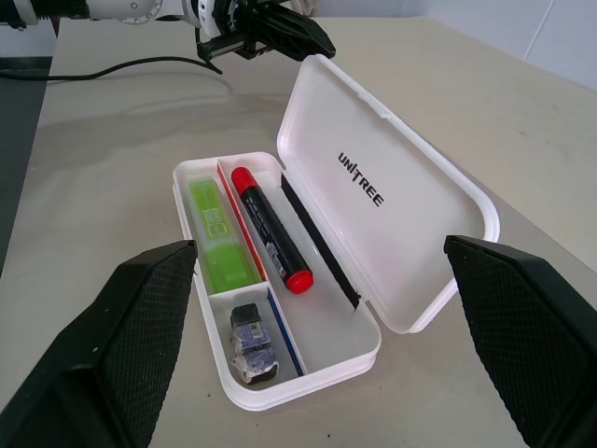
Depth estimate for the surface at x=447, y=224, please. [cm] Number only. 18.3
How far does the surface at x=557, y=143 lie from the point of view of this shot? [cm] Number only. 43.8
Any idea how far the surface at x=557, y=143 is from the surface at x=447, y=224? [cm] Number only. 36.6
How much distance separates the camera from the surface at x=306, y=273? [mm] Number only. 223
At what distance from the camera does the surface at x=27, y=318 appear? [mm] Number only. 208
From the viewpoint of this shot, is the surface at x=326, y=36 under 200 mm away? No
